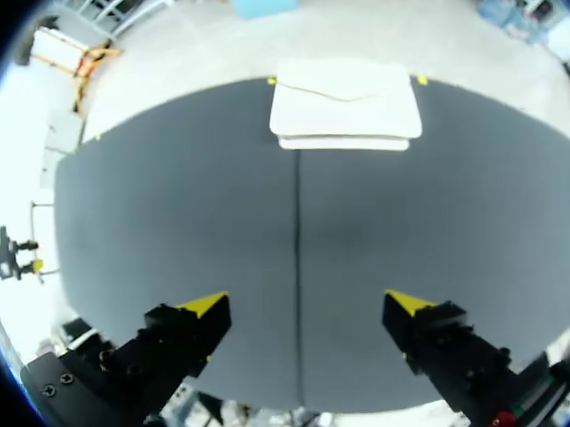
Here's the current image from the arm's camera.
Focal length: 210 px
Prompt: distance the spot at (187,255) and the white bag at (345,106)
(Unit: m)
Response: Approximately 0.354 meters.

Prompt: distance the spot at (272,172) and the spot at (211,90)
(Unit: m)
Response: Approximately 0.218 meters.

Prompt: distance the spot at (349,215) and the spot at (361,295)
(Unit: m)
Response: Approximately 0.127 meters.

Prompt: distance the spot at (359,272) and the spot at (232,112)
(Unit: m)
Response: Approximately 0.339 meters.

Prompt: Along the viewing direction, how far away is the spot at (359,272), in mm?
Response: Approximately 299 millimeters.

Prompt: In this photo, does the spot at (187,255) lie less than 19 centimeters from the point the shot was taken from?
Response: No.

